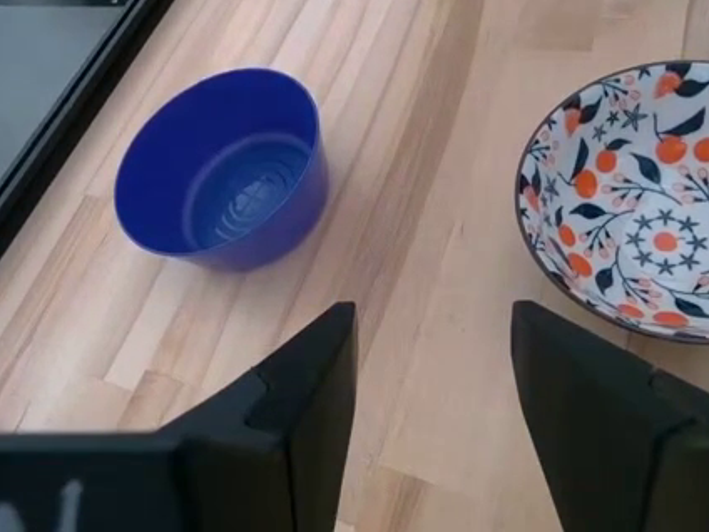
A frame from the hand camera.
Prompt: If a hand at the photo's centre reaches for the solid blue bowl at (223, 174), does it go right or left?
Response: Left.

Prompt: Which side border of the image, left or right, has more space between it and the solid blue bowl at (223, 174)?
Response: Right.

